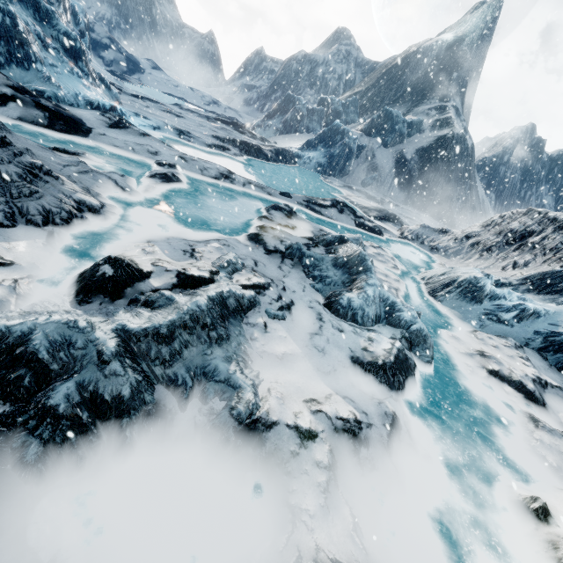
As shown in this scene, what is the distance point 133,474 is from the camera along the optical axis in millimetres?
2994

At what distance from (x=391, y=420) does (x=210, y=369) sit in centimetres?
304

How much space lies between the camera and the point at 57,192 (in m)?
6.27

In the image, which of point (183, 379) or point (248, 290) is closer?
point (183, 379)

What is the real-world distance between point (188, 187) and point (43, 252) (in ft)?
22.9

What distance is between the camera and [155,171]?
10711 mm

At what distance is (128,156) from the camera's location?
1170 centimetres

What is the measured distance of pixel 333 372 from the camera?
5105 mm

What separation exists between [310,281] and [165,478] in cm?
541

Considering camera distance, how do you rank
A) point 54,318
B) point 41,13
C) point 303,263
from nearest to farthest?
point 54,318 < point 303,263 < point 41,13

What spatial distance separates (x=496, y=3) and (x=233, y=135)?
55675 mm

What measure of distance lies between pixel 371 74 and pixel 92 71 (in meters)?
56.3

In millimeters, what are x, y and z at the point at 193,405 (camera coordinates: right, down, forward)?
(-1137, 1605, 3656)

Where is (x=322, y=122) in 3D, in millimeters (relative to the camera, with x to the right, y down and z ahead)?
(6889, -26740, 47406)

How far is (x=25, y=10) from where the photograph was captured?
15.1 m

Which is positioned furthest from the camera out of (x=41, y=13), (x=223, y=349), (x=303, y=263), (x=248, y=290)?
(x=41, y=13)

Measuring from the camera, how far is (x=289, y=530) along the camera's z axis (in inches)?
118

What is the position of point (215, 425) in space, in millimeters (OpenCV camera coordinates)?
(-830, 1798, 3520)

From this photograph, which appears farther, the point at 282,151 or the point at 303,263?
the point at 282,151

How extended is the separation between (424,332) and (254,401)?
189 inches

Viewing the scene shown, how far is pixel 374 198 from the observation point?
28875mm

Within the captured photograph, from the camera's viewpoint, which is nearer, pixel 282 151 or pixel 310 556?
pixel 310 556

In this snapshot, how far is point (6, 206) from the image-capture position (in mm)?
5234
